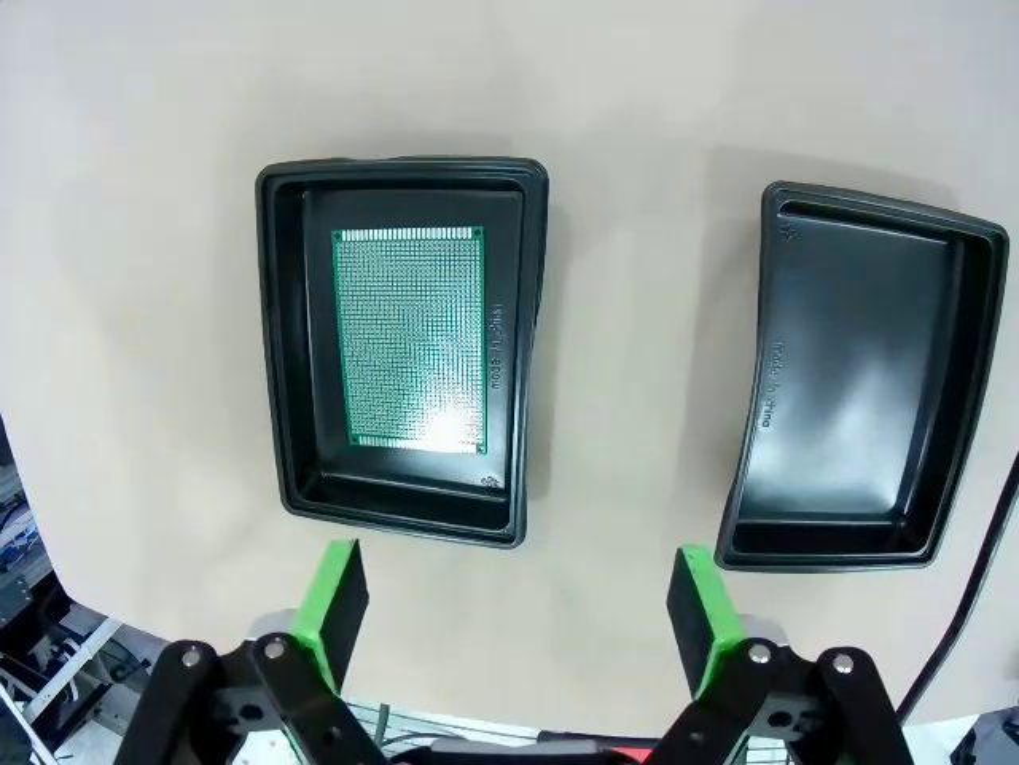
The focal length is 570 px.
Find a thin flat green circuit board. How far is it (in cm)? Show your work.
Location: (411, 340)
Edge pixels: (407, 227), (412, 449)
Apparent span = √((412 - 407)² + (449 - 227)²) = 222 px
Actual span ≈ 12.0 cm
Depth = focal length × actual span / apparent span = 570 × 12.0 / 222 = 30.8 cm
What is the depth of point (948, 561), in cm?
28.2
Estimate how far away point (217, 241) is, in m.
0.291
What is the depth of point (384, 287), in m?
0.284
